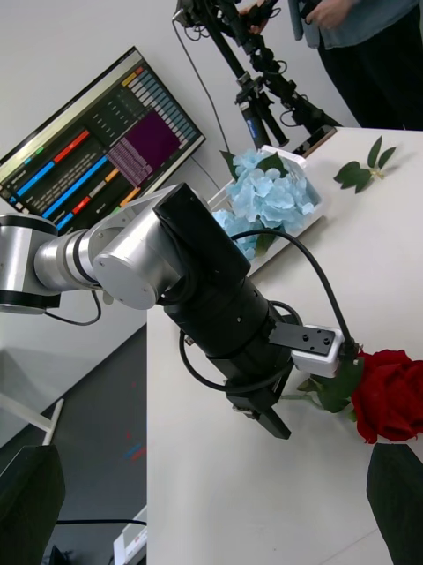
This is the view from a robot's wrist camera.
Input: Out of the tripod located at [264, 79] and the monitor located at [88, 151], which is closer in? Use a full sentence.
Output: Comparing the tripod located at [264, 79] with the monitor located at [88, 151], the nearer to the camera is the tripod.
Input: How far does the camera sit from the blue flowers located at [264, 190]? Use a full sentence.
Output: The estimated depth of the blue flowers located at [264, 190] from the camera is 62 centimetres.
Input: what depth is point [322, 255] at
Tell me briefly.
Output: The camera is separated from point [322, 255] by 60 centimetres.
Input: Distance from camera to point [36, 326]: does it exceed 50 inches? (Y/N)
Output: Y
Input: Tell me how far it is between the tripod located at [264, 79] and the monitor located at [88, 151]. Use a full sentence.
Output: Measured in 3D, the distance from the tripod located at [264, 79] to the monitor located at [88, 151] is 118 centimetres.
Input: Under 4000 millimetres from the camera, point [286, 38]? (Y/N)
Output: Y
